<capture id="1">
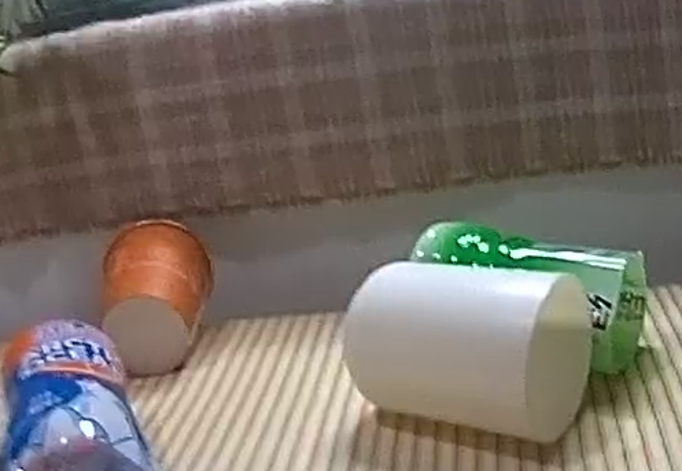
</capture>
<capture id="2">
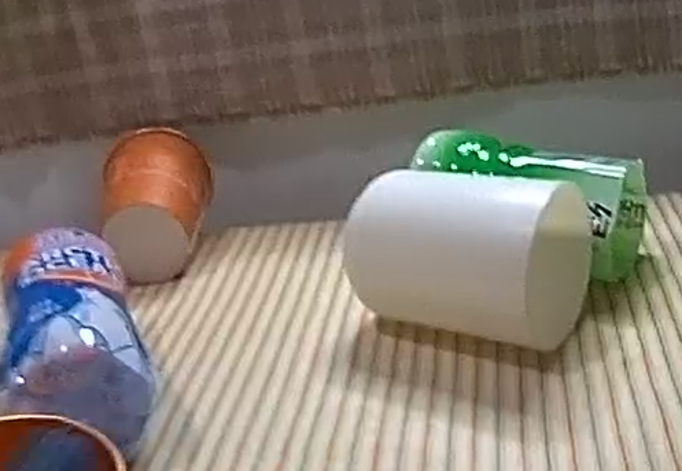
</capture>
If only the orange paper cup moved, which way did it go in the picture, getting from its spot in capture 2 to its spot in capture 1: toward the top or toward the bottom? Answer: toward the bottom
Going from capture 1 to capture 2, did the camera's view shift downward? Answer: yes
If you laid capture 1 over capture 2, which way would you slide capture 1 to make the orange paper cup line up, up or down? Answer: up
